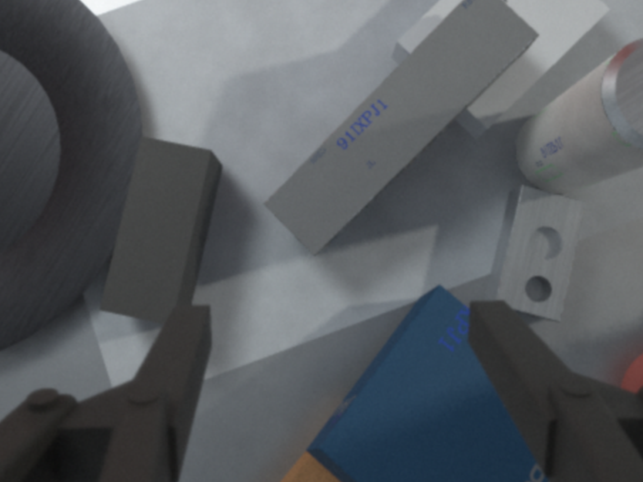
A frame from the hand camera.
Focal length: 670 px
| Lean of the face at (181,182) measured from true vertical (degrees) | 90 |
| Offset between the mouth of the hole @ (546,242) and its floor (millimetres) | 4 |
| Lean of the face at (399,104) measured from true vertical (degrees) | 76 |
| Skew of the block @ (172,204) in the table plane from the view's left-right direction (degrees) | 78 |
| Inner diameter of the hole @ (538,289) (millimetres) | 15 |
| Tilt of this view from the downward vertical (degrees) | 4 |
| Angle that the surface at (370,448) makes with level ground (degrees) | 20 |
